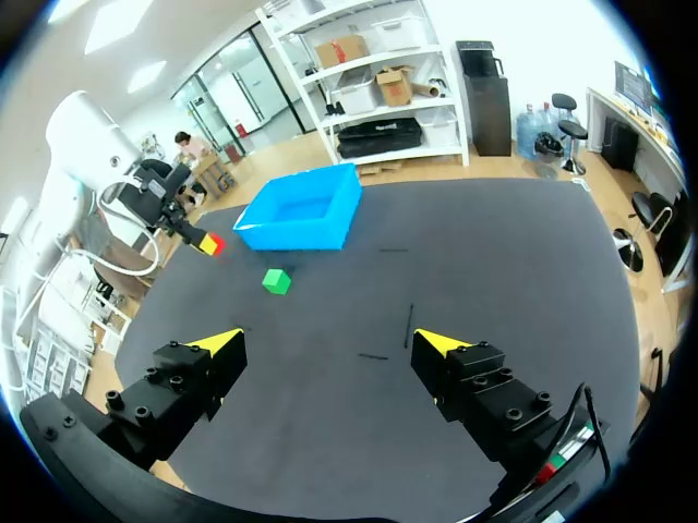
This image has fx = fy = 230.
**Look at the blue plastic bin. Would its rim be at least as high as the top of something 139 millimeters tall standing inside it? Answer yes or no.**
no

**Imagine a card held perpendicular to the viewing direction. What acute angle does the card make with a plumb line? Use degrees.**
about 47 deg

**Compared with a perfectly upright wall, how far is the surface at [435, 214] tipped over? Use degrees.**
about 90 deg

